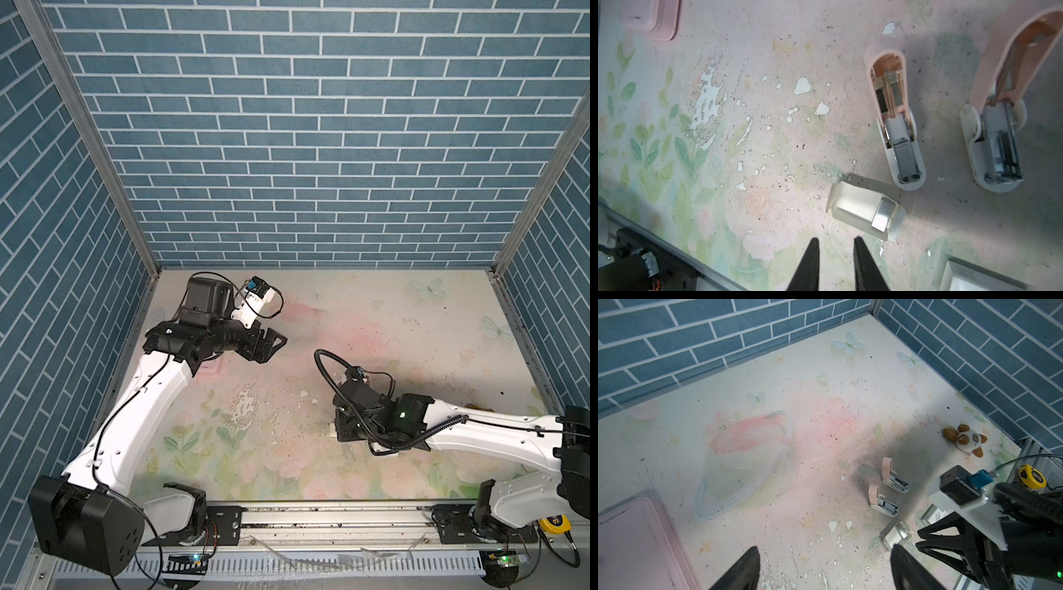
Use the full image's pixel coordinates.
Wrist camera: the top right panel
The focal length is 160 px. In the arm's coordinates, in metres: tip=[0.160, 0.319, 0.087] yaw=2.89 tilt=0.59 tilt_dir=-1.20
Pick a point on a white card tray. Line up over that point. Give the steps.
White card tray: pixel (849, 201)
Spot straight below the gripper: (859, 206)
Gap right in the picture ≈ -0.010 m
Gap up in the picture ≈ 0.004 m
Picture right, in the arm's axes = (cos(yaw), sin(yaw)) = (cos(2.89), sin(2.89)) = (-0.969, 0.249)
Picture up, in the arm's axes = (-sin(yaw), cos(yaw)) = (-0.249, -0.969)
Move = gap right * picture right + gap up * picture up = -0.010 * (-0.969, 0.249) + 0.004 * (-0.249, -0.969) = (0.009, -0.006) m
Goal = tip + move = (0.160, 0.319) + (0.009, -0.006) = (0.169, 0.313) m
Length of the move = sqrt(0.009^2 + (-0.006)^2) = 0.011 m
Lined up to begin with (within 0.02 m)? 0.011 < 0.02, so yes
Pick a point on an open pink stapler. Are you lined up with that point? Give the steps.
Open pink stapler: pixel (899, 131)
Spot straight below the gripper: (859, 206)
Gap right in the picture ≈ 0.038 m
Gap up in the picture ≈ 0.066 m
Picture right, in the arm's axes = (cos(yaw), sin(yaw)) = (cos(2.89), sin(2.89)) = (-0.969, 0.249)
Picture up, in the arm's axes = (-sin(yaw), cos(yaw)) = (-0.249, -0.969)
Move = gap right * picture right + gap up * picture up = 0.038 * (-0.969, 0.249) + 0.066 * (-0.249, -0.969) = (-0.053, -0.054) m
Goal = tip + move = (0.160, 0.319) + (-0.053, -0.054) = (0.107, 0.265) m
Length of the move = sqrt((-0.053)^2 + (-0.054)^2) = 0.076 m
Lined up (within 0.02 m)? 0.076 >= 0.02, so no
